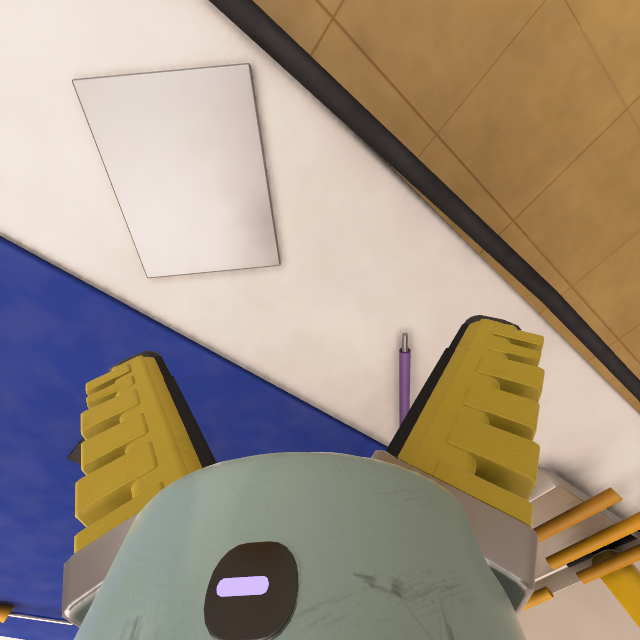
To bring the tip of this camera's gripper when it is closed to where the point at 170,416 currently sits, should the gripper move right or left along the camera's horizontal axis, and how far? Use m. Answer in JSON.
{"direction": "left", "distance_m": 0.038}

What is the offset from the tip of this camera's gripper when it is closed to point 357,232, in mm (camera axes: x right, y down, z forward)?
(36, -94, 132)

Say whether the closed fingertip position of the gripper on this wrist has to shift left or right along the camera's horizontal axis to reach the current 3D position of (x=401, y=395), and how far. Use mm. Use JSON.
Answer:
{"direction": "right", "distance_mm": 96}

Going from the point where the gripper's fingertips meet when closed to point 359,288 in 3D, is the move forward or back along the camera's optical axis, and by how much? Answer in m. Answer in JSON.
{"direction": "forward", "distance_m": 0.157}

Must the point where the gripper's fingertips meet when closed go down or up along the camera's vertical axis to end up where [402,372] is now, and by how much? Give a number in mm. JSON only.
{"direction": "down", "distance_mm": 39}

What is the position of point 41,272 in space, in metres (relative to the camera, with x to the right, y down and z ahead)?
(-0.236, -0.040, 0.243)

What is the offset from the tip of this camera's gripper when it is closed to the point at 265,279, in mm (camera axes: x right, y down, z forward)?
(-47, -55, 148)

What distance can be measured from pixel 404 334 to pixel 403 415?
0.109 meters

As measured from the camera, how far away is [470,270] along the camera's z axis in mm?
271

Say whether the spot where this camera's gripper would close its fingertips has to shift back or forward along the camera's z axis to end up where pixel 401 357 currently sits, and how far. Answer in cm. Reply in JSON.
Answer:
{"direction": "forward", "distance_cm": 18.5}

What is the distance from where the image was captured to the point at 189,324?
28.2 cm

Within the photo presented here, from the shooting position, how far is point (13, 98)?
0.196m

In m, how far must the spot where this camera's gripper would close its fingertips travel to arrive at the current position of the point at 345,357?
0.196

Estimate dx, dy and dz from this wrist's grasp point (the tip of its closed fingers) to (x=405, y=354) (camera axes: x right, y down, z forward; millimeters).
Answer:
(92, 18, 180)

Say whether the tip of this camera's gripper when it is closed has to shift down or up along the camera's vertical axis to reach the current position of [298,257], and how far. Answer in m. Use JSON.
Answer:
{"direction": "up", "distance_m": 0.074}

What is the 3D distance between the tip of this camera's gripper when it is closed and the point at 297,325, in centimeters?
17.3

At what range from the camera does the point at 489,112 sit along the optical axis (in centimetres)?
83.6

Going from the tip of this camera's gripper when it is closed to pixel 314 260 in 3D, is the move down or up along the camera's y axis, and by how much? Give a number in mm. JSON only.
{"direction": "up", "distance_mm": 72}
